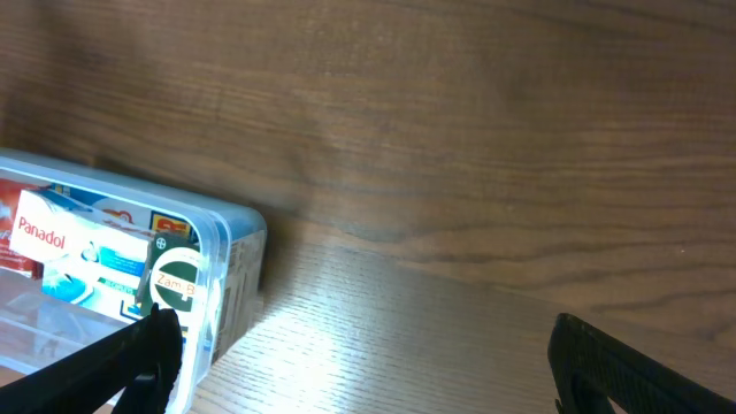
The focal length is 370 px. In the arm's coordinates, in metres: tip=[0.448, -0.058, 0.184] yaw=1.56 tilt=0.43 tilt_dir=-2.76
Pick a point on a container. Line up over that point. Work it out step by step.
Container: pixel (50, 327)
Where the gripper would land: (409, 241)
Offset right in the image ≈ -0.308 m
Offset up in the image ≈ -0.079 m
Image right, in the arm's axes = (cos(yaw), sin(yaw)) = (cos(1.56), sin(1.56)) = (0.011, 1.000)
Image up, in the arm's axes = (-sin(yaw), cos(yaw)) = (-1.000, 0.011)
Move = offset right · image right + offset up · image up = -0.308 · (0.011, 1.000) + (-0.079) · (-1.000, 0.011) = (0.076, -0.309) m
Target = tip + move = (0.448, -0.058) + (0.076, -0.309) = (0.524, -0.367) m
Distance to move = √(0.076² + (-0.309)²) = 0.318 m
Already lined up (within 0.02 m)? 0.318 ≥ 0.02, so no
